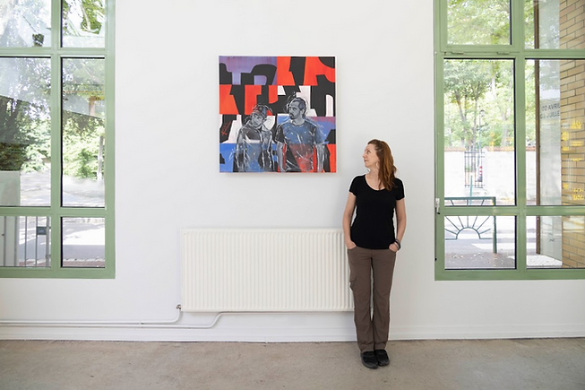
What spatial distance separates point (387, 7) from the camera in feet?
11.5

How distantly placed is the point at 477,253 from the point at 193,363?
2.38m

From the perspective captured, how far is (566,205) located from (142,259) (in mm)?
3489

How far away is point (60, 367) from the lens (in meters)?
3.04

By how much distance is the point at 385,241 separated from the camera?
122 inches

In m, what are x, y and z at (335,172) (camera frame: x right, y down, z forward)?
(0.34, -0.18, 3.47)

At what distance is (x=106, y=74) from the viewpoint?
137 inches

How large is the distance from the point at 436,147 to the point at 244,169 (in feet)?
5.09

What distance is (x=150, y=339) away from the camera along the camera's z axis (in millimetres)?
3488

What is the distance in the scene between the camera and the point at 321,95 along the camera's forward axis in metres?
3.42

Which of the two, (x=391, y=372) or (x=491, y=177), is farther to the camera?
(x=491, y=177)

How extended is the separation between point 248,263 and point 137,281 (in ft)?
3.01

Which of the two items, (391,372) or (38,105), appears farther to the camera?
(38,105)

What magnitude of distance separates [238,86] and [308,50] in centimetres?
62

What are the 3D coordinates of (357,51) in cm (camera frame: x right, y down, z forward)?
(52, -114, 348)

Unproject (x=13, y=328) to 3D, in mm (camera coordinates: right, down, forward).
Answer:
(-2219, 1063, 3496)

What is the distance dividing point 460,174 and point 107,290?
2.99 metres

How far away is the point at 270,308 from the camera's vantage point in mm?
3406

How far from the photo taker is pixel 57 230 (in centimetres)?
353

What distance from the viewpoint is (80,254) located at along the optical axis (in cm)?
354
